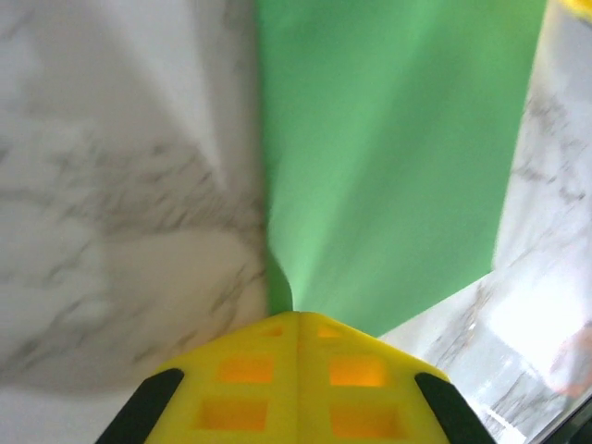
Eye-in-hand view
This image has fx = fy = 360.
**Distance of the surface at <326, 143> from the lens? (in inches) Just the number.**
3.1

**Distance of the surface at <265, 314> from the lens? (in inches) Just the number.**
3.3

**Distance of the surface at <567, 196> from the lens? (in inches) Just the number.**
6.3

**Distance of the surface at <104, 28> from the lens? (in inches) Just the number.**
2.0

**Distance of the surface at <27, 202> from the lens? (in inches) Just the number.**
2.1

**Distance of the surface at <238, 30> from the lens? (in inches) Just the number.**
2.4

